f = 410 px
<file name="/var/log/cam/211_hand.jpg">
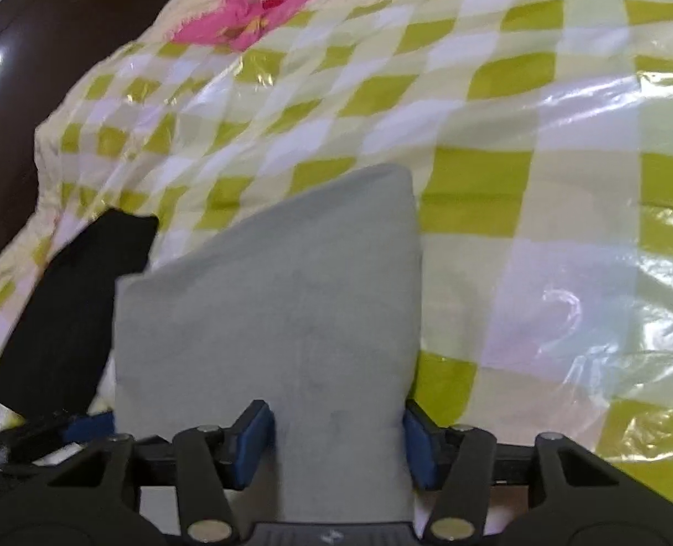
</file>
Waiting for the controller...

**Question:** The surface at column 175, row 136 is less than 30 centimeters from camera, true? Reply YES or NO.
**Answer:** NO

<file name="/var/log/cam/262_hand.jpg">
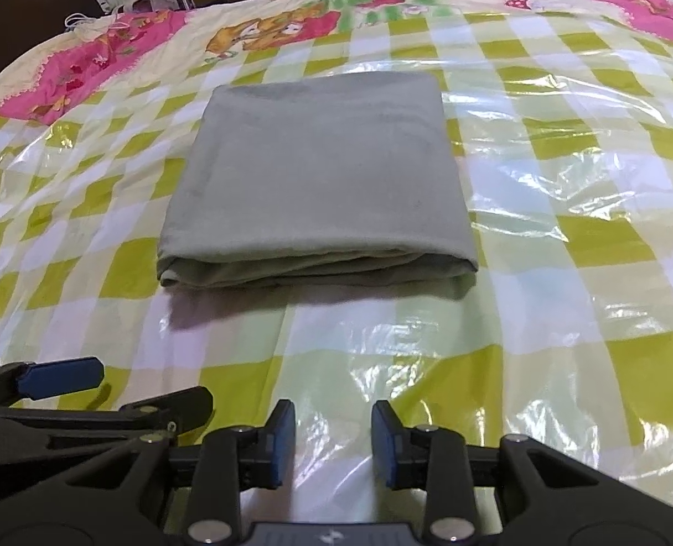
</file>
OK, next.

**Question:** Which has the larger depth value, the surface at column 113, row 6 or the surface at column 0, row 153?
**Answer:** surface at column 113, row 6

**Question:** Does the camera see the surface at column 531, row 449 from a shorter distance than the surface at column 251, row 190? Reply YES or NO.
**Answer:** YES

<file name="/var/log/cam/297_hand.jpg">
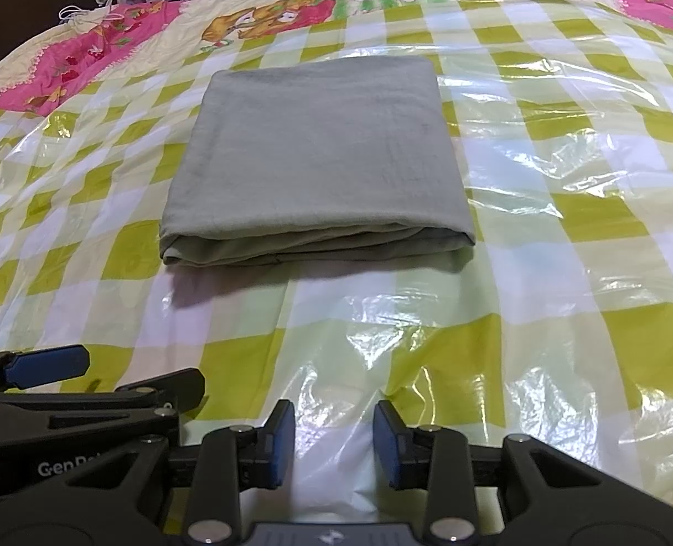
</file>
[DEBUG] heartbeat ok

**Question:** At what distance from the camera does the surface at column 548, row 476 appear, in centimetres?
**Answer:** 7.3

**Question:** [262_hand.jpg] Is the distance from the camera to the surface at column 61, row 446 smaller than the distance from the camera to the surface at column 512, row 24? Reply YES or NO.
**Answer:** YES

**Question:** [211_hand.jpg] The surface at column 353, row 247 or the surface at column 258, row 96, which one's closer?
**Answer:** surface at column 353, row 247

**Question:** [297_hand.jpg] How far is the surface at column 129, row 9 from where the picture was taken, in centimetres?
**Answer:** 107.7

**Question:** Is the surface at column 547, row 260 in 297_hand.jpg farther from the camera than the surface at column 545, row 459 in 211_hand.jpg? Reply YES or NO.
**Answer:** YES

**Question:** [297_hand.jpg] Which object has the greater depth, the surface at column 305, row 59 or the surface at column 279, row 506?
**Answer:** surface at column 305, row 59

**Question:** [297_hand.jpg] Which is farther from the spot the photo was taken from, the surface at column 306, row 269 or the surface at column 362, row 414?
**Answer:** surface at column 306, row 269

